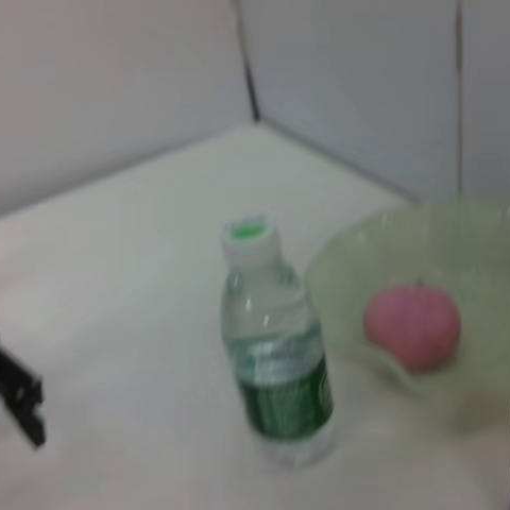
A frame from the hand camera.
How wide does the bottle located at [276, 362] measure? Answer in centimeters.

About 5.6 cm, judging by the image.

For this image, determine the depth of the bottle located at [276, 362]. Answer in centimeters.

37.2 cm, roughly.

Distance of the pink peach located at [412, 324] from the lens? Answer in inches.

Close to 17.5 in.

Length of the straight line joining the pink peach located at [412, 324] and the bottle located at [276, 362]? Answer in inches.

Somewhere around 4.8 in.

